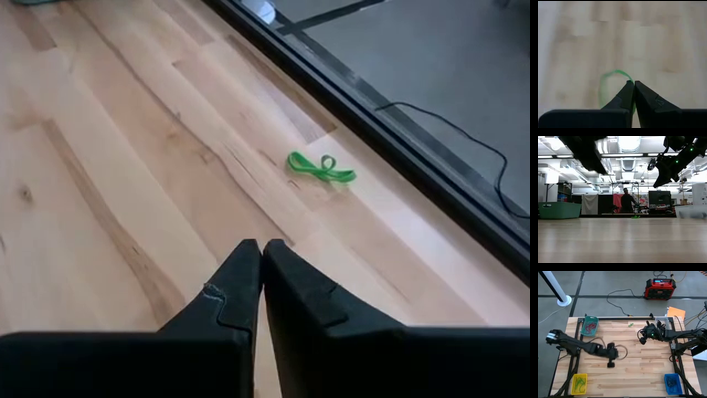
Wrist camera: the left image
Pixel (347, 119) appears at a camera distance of 356 millimeters.
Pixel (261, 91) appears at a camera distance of 365 millimeters.
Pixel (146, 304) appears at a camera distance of 235 millimeters.
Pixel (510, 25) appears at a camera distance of 2264 millimeters.
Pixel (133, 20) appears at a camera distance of 400 millimeters.
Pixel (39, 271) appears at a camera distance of 233 millimeters.
